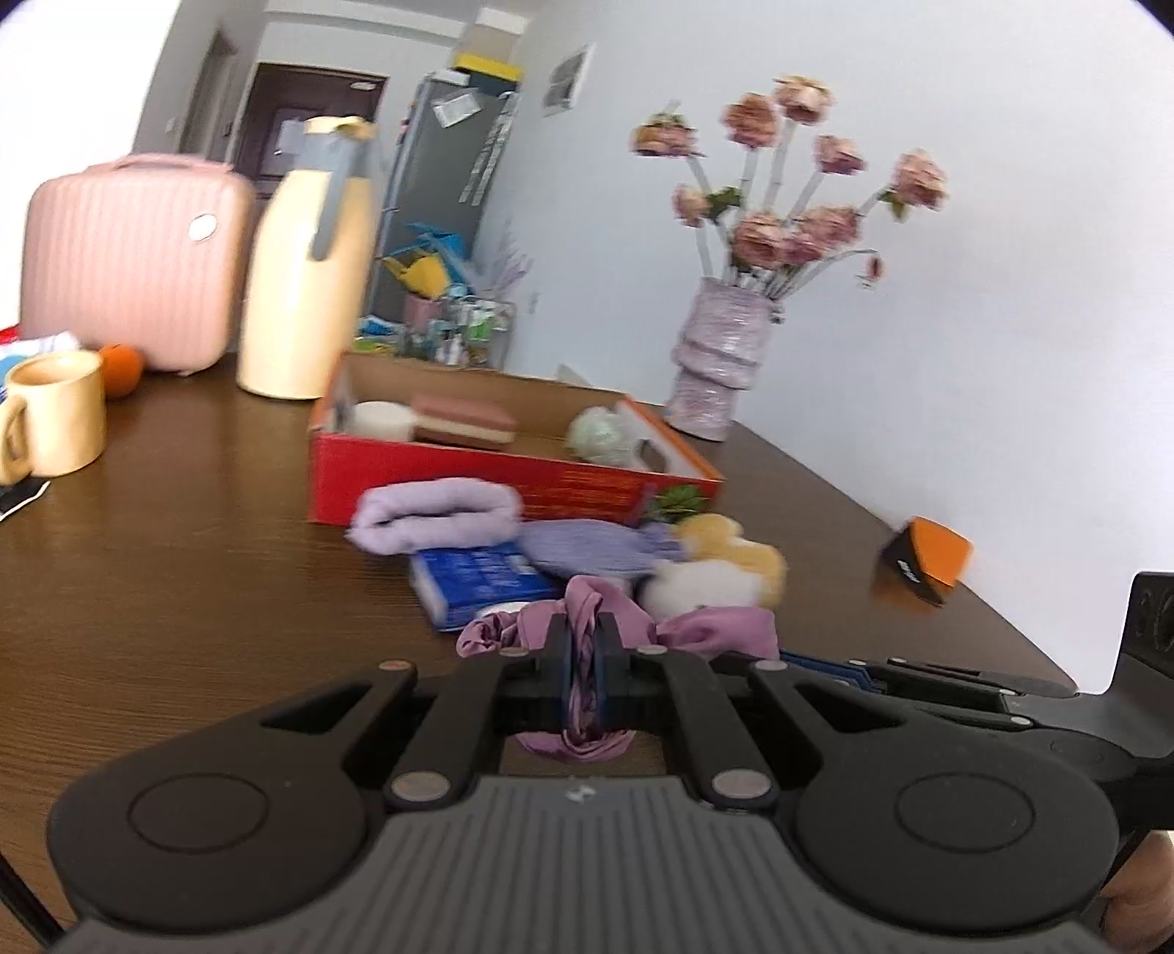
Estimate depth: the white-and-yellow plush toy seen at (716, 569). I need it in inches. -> 14.3 in
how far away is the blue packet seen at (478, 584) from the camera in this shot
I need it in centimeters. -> 31.5 cm
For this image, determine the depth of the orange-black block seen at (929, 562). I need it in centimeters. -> 59.1 cm
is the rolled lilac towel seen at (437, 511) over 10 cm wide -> nope
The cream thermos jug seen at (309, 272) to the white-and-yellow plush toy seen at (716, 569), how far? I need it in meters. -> 0.476 m
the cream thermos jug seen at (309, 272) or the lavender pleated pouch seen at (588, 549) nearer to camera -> the lavender pleated pouch
